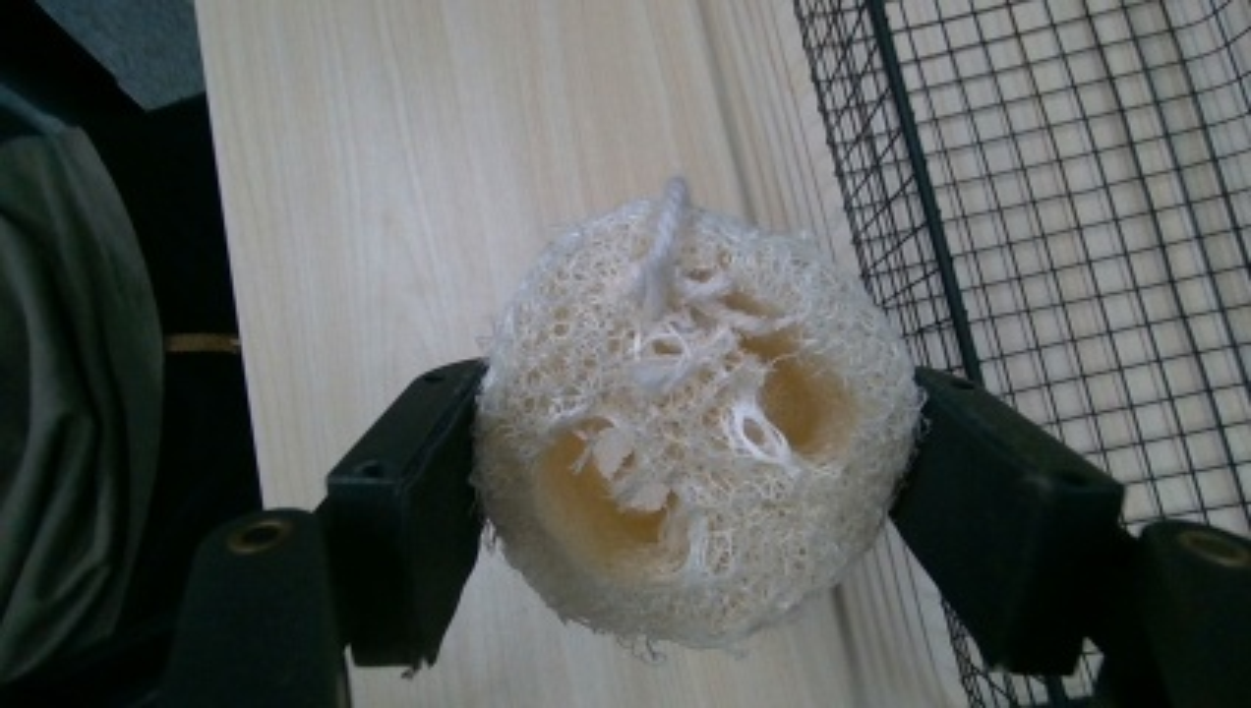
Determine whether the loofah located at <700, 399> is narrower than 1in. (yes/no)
no
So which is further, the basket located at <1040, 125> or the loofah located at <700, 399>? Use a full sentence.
Looking at the basket located at <1040, 125> and the loofah located at <700, 399>, the one further back is the basket.
